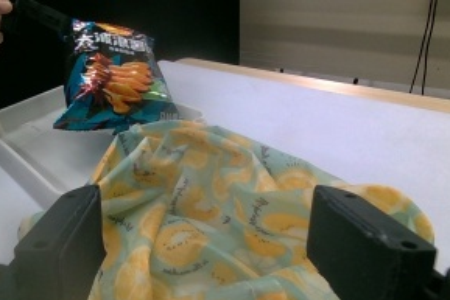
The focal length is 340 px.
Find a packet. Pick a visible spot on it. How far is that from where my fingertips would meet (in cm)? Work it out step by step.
Where the fingertips would meet: at (202, 205), depth ≈ 11.2 cm
Packet: at (114, 87), depth ≈ 40.6 cm
Ahead = object depth − fingertip depth = 40.6 − 11.2 = 29.4 cm
Right of the fingertips ≈ -8.2 cm
Down from the fingertips ≈ -12.5 cm
Distance = √(ahead² + right² + down²) = √(29.4² + (-8.2)² + (-12.5)²) = 33.0 cm
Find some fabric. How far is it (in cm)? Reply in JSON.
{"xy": [228, 204], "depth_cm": 23.5}
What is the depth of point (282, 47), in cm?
145.5
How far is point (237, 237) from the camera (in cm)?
22.6
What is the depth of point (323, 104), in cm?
46.3
